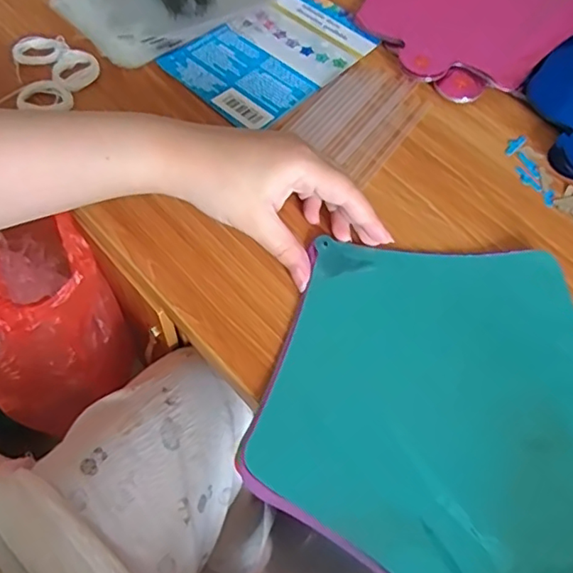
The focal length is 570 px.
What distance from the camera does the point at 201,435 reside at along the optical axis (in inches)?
22.60

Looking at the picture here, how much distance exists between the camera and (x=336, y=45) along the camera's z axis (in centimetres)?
51.6

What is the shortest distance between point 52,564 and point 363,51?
0.51 metres

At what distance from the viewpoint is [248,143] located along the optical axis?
1.154 ft

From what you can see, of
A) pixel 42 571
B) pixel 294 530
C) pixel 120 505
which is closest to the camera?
pixel 42 571

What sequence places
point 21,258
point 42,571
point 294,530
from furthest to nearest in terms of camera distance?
point 294,530 → point 21,258 → point 42,571

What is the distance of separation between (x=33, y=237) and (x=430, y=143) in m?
0.48

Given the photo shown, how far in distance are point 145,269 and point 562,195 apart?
321 mm

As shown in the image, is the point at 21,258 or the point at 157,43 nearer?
the point at 157,43

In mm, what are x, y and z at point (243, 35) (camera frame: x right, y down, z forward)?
(-40, -233, 517)

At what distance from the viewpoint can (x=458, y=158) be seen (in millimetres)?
452

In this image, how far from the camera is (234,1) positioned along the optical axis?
20.86 inches

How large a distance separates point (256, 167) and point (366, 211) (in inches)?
3.00

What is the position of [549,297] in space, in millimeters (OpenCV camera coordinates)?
(175, 7, 372)

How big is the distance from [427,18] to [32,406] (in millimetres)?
597

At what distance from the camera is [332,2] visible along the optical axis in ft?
1.79

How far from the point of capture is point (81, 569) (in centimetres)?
45.7

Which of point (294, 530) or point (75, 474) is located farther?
point (294, 530)

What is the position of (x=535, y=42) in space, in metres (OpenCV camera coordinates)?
(0.226, -0.221, 0.496)

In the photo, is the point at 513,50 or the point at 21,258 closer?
the point at 513,50

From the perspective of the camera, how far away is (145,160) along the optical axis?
342 millimetres

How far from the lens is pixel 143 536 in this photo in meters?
0.51

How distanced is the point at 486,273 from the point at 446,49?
23.0 cm
